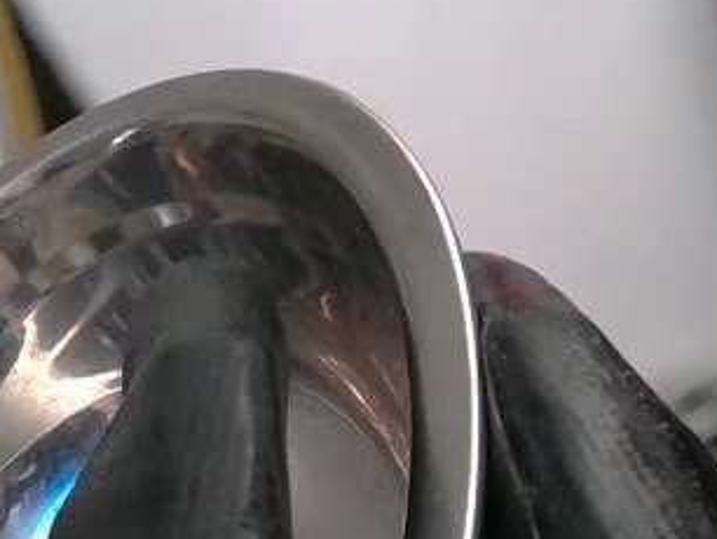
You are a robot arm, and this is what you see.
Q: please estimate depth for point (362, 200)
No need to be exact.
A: 95 millimeters.
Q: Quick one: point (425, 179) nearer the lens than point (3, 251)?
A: Yep.
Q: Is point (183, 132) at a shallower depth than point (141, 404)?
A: Nope.
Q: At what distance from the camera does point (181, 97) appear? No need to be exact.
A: 133 millimeters.
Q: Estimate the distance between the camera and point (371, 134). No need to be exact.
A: 100 millimeters.
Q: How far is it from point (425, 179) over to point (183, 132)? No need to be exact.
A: 55 millimeters.
